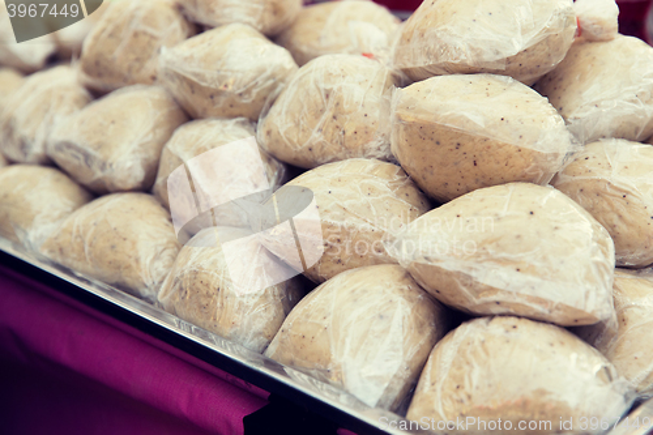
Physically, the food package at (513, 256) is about 130 mm in length.
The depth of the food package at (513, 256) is 373 mm.
